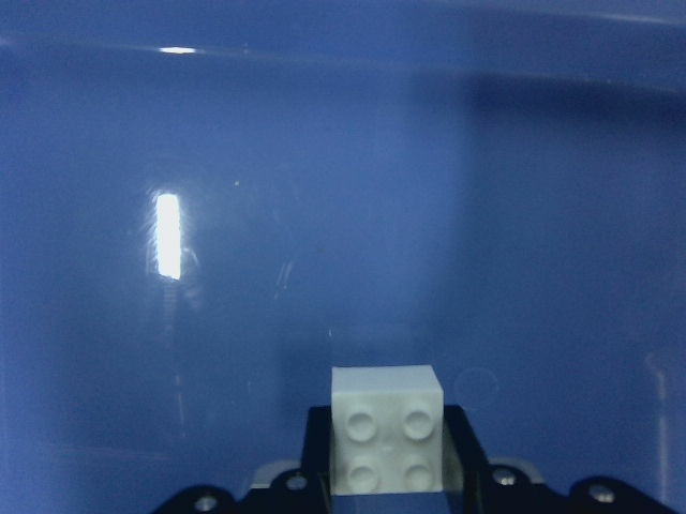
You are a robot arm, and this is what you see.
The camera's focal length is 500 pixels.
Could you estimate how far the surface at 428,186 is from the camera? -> 16.8 centimeters
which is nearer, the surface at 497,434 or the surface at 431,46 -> the surface at 431,46
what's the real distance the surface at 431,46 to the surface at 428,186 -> 4.4 centimeters
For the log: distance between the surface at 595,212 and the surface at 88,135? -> 17.2 centimeters
